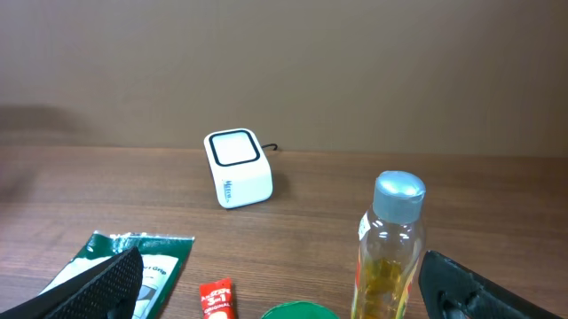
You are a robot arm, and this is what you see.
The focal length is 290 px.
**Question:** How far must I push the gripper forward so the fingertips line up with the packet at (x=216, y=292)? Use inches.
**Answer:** 5.4in.

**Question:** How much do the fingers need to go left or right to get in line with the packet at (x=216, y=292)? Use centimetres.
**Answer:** Left 6.8cm.

